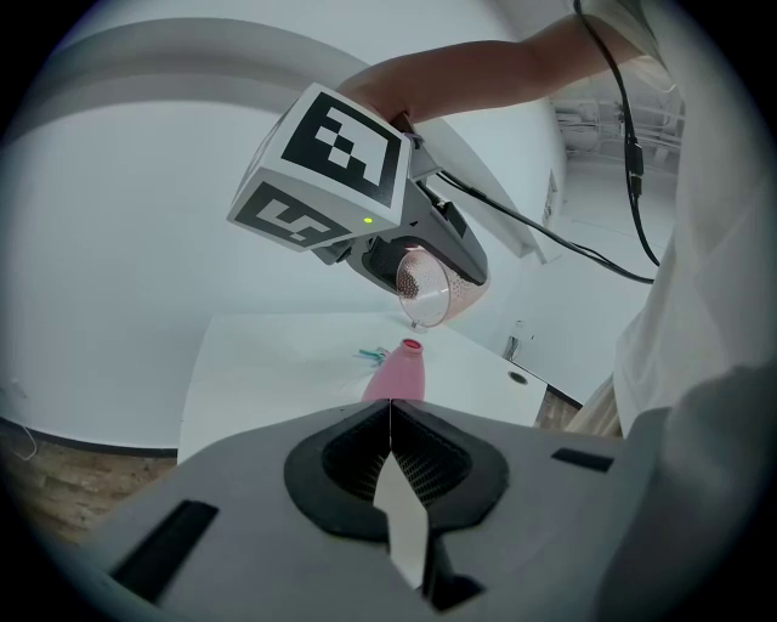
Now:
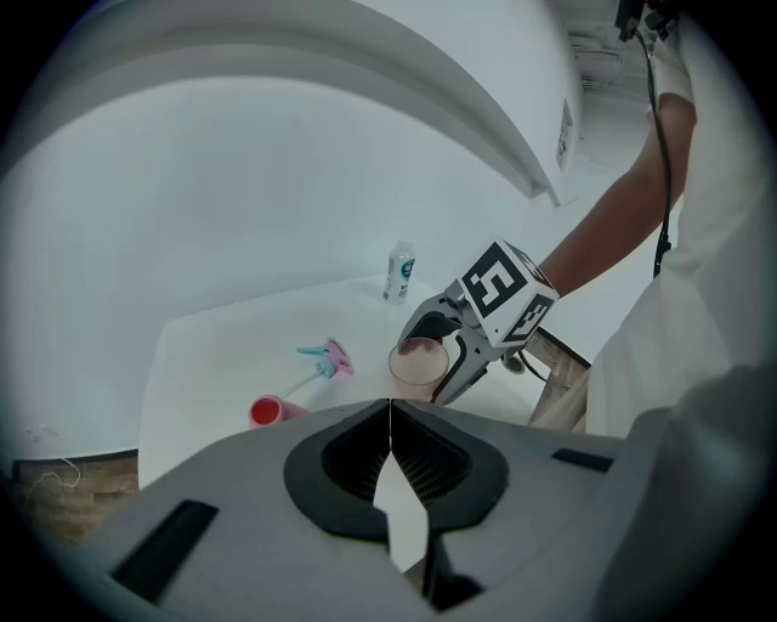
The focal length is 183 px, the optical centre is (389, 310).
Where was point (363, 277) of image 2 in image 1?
[389, 312]
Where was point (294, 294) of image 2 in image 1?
[337, 316]
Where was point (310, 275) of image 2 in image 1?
[349, 303]
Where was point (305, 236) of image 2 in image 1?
[352, 271]
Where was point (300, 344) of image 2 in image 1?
[354, 350]
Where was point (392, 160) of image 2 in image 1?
hidden
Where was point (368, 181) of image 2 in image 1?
hidden
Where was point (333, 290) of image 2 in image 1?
[369, 318]
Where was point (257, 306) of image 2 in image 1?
[308, 320]
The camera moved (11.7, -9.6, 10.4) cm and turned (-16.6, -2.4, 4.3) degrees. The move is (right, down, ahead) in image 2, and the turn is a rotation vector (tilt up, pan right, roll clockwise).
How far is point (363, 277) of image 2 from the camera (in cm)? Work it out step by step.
In image 1: (389, 312)
Lens distortion: small
Without the rotation = (389, 312) rotated by (16.6, 2.4, -4.3) degrees = (395, 257)
Disparity in x = 395 - 363 = 32 px
Pixels from centre = 395 - 389 = 6 px
Depth = (focal length · move right - pixels from centre · move ahead) / disparity = (183 · 11.7 - 6 · 10.4) / 32 = (2141.1 - 62.4) / 32 = 2078.7 / 32 = 65.0 cm
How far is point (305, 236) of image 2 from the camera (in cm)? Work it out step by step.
In image 1: (352, 271)
Lens distortion: too large to triangulate
Estimated depth ≈ 47.5 cm
